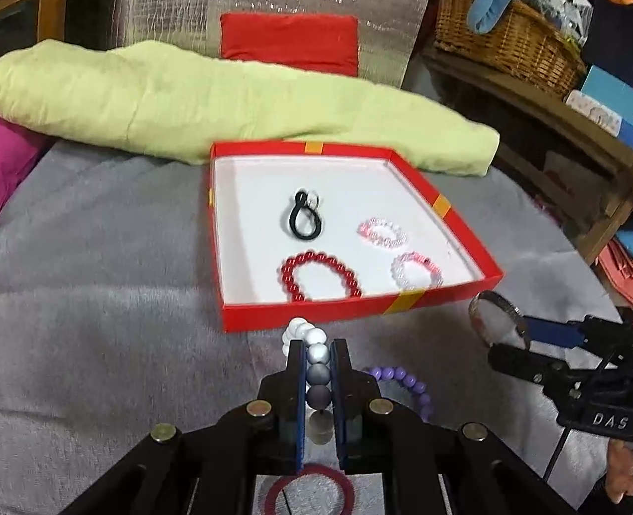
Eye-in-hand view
**Let me know the depth of the spot at pixel (255, 383). (in inches)**
7.0

**Tell me if the spot at pixel (280, 78) is nearer to the camera than 8 inches. Answer yes or no.**
no

**Given 20 inches, is the light green folded blanket at (164, 102) nearer the camera than that? Answer yes or no.**
yes

**The spot at pixel (412, 141) vs the spot at pixel (428, 197): is the first one nearer the camera? Answer yes or no.**
no

**Say the depth of the spot at pixel (449, 364). (in inches)**
8.3

**Give the 3D distance separating the light green folded blanket at (164, 102) and the spot at pixel (280, 78). (in inches)**
7.6

**From this vantage point, how far off is the spot at pixel (212, 414) (inches)?**
6.2

